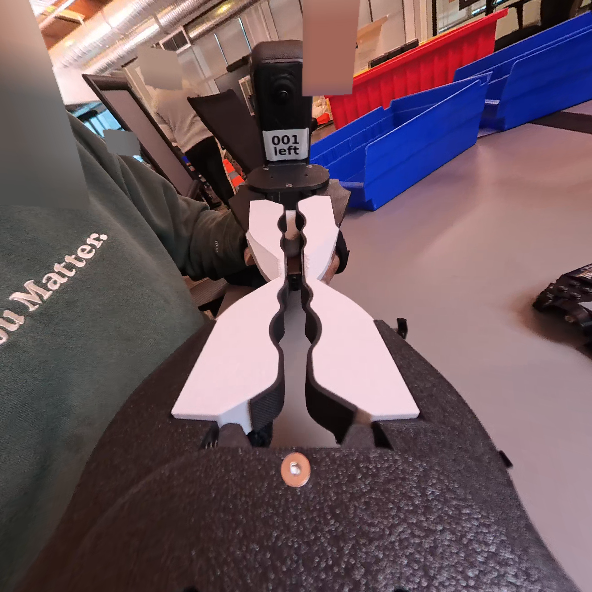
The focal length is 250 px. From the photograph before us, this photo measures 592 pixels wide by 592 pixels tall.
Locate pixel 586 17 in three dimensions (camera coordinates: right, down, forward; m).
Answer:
(0.580, -0.556, 0.495)

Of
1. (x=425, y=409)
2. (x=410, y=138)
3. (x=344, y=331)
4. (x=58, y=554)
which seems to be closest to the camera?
(x=58, y=554)

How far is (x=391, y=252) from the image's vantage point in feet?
1.030

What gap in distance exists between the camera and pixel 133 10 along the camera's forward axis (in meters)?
3.797

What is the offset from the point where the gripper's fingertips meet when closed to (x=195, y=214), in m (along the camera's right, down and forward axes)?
(-0.154, -0.116, 0.235)

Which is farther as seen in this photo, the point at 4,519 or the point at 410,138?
the point at 410,138

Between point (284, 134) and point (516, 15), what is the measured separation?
4.855 meters

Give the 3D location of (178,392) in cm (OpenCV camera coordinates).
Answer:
(-3.3, 2.7, 6.9)

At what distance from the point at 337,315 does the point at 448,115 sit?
18.77 inches

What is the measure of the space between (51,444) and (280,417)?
14.9 cm

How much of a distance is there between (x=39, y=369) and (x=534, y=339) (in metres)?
0.339

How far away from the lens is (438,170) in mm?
443

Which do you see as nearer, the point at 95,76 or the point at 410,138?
the point at 410,138

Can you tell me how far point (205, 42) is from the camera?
16.331 feet

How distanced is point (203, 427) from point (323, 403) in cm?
3.2

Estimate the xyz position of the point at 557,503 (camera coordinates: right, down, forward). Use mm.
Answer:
(126, 100, 120)

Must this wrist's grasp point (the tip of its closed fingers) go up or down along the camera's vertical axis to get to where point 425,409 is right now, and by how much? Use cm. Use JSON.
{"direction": "down", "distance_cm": 3.8}

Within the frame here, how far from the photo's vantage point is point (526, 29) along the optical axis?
242.7 centimetres

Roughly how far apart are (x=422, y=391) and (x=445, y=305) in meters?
0.188

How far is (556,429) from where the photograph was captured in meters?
0.139

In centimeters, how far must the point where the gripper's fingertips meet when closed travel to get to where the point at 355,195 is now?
32.1

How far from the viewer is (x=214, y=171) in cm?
144.0

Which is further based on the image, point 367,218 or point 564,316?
point 367,218

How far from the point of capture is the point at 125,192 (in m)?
0.309

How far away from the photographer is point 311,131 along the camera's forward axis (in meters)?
0.922

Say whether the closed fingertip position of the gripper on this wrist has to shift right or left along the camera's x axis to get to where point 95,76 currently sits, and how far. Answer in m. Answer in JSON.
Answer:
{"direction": "left", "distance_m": 0.433}

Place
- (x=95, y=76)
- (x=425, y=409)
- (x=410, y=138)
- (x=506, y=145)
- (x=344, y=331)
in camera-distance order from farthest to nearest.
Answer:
(x=95, y=76), (x=506, y=145), (x=410, y=138), (x=344, y=331), (x=425, y=409)
